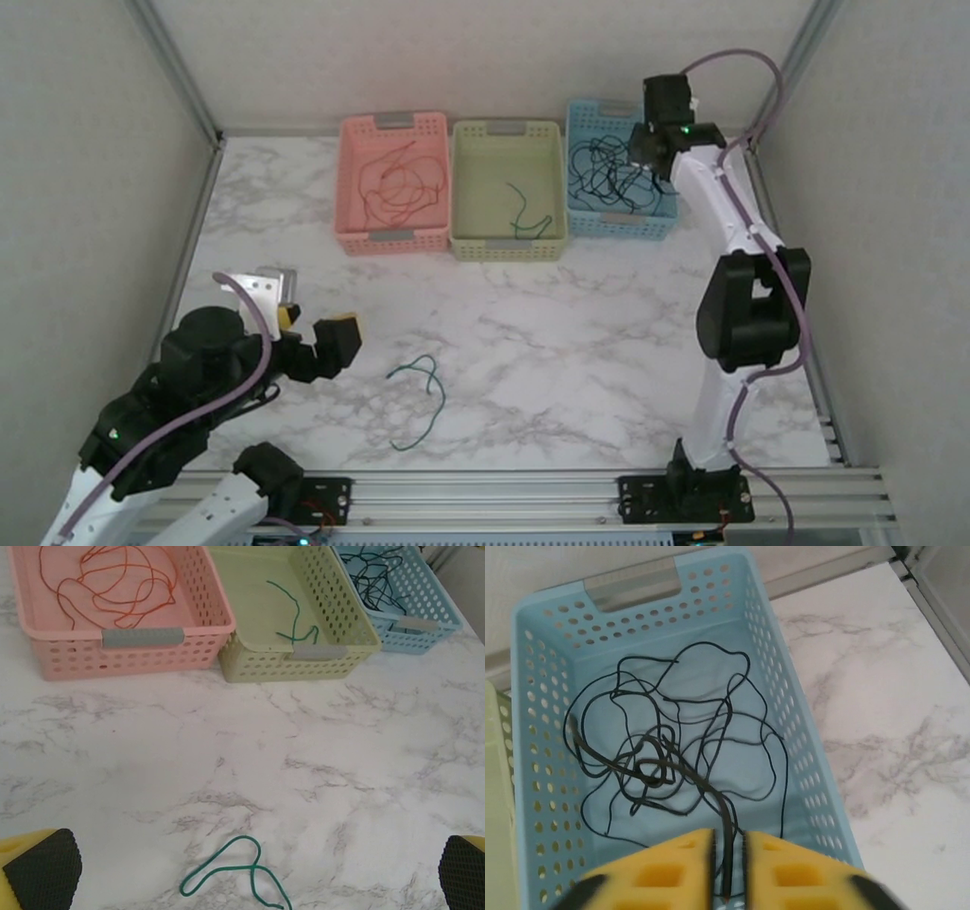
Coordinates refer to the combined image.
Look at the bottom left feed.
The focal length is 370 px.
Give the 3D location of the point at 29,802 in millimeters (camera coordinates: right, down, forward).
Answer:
(-191, 67, 335)

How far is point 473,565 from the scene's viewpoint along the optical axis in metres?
0.83

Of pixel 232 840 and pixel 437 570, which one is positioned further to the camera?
pixel 437 570

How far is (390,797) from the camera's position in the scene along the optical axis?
466mm

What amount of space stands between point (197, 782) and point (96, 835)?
0.11 meters

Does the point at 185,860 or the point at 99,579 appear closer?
the point at 185,860

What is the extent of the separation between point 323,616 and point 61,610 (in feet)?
1.23

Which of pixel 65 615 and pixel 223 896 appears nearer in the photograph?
pixel 223 896

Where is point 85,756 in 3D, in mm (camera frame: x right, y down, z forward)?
(-157, 28, 373)

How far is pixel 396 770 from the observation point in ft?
1.62

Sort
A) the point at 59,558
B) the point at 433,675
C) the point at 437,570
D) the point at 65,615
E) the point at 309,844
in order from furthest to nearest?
the point at 437,570 > the point at 433,675 > the point at 59,558 > the point at 65,615 > the point at 309,844

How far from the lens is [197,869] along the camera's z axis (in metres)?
0.35

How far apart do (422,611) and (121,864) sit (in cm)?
64.3

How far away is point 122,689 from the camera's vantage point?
0.42 meters

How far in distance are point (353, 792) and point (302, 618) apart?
0.29m

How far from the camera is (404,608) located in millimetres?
698

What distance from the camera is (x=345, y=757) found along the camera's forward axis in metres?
0.48

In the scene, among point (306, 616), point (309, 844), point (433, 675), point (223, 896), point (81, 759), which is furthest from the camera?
point (433, 675)

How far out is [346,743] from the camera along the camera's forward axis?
0.49 metres

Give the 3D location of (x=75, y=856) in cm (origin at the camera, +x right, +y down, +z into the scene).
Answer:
(-4.4, 3.3, 9.6)

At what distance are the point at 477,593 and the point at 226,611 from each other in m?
0.71

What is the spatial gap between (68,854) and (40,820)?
27.8cm

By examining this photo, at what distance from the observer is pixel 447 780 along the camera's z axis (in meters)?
0.52
